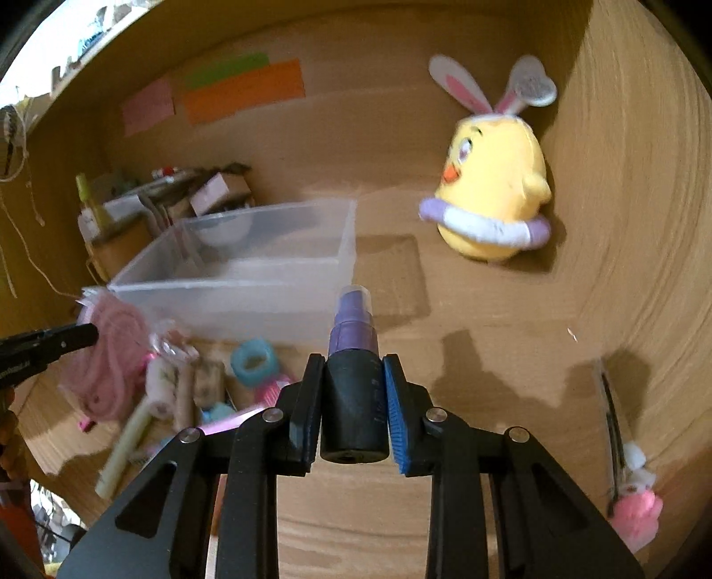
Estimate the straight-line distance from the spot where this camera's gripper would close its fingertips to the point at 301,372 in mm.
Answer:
95

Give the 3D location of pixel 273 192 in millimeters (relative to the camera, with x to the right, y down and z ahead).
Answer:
(-125, -169, 415)

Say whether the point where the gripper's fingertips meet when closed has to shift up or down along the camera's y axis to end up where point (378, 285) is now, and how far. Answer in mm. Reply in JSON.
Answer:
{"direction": "up", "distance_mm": 48}

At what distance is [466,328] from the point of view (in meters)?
0.23

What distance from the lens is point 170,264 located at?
1.014ft

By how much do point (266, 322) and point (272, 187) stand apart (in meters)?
0.28

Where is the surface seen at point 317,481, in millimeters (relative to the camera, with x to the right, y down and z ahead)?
(-21, 114, 140)

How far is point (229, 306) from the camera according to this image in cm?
20.8

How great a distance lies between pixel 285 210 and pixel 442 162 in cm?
23.8

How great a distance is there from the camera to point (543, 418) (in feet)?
0.48

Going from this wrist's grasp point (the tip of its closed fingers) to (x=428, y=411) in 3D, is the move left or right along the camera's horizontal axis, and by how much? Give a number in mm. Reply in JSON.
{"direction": "right", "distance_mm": 22}

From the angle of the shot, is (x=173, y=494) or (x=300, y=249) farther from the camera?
(x=300, y=249)

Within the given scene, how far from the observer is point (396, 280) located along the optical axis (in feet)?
0.97

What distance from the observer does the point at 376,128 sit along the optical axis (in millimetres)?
340

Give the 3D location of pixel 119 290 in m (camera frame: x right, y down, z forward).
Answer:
(-0.237, -0.006, 0.208)

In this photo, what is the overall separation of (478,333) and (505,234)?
0.10 m

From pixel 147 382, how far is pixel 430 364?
23.6 cm

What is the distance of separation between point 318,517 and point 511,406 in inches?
5.90

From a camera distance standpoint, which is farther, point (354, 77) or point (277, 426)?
point (354, 77)

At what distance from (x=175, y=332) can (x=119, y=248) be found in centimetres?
16.2

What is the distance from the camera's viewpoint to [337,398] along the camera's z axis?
92 millimetres

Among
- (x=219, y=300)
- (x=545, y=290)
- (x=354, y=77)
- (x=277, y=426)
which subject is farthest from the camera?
(x=354, y=77)

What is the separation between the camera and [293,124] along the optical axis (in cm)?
34.5

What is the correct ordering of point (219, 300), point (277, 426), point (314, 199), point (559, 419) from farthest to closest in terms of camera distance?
point (314, 199) → point (219, 300) → point (559, 419) → point (277, 426)

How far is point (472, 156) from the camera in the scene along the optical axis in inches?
9.33

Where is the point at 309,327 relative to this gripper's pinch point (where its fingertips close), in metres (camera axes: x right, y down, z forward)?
(-0.033, -0.012, 0.085)

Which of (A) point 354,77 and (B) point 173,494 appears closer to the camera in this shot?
(B) point 173,494
